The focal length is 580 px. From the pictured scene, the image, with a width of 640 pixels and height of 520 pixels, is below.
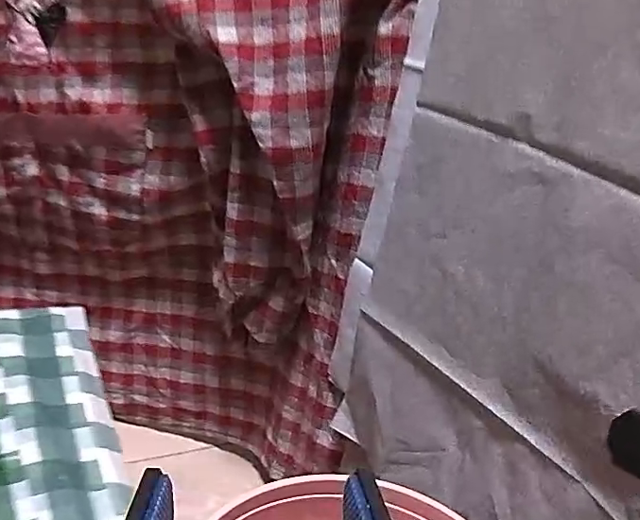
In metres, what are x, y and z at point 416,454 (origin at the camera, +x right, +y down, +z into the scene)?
(0.086, 0.166, 0.479)

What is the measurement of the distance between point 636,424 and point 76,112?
611mm

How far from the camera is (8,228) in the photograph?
0.68 meters

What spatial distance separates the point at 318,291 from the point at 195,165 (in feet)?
0.61

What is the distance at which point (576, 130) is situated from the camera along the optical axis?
0.35 metres

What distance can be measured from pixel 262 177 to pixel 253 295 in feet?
0.44

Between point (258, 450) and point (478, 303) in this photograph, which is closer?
point (478, 303)

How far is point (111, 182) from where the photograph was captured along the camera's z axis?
2.032 ft

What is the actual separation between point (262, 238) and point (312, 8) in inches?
9.07

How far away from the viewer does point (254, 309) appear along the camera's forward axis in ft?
2.04

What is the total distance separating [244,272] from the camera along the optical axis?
59.6 cm

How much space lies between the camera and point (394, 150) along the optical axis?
1.639ft

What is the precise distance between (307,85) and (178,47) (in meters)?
0.15

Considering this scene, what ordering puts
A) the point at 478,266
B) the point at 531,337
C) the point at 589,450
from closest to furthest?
the point at 589,450
the point at 531,337
the point at 478,266

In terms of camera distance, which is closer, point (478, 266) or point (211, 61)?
point (478, 266)

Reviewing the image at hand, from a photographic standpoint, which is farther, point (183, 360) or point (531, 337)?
point (183, 360)

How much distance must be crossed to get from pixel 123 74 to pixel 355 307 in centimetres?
35.2

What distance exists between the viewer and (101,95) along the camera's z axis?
592mm

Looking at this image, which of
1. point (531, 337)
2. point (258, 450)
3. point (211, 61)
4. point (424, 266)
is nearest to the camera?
point (531, 337)

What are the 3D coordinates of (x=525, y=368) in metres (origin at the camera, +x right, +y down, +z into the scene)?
(0.147, 0.073, 0.390)

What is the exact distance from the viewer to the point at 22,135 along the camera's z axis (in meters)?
0.61

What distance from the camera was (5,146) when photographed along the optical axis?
0.61 metres

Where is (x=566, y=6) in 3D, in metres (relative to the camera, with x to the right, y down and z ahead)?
(0.168, -0.175, 0.343)
